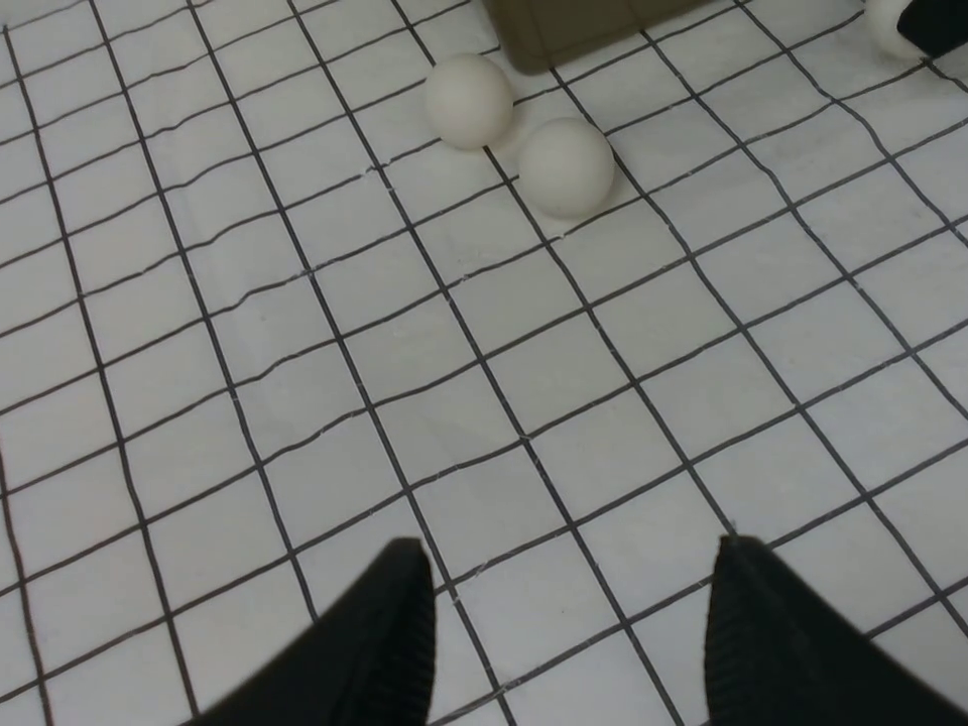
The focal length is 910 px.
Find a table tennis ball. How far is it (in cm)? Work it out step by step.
Pixel: (467, 87)
Endpoints: (466, 53), (472, 148)
Size in pixels = √((472 − 466)² + (148 − 53)²) = 95 px
Actual size ≈ 4.0 cm
Depth = focal length × actual size / size in pixels = 910 × 4.0 / 95 = 38.3 cm
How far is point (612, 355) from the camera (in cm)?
36.1
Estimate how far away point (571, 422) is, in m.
0.35
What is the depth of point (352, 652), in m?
0.09
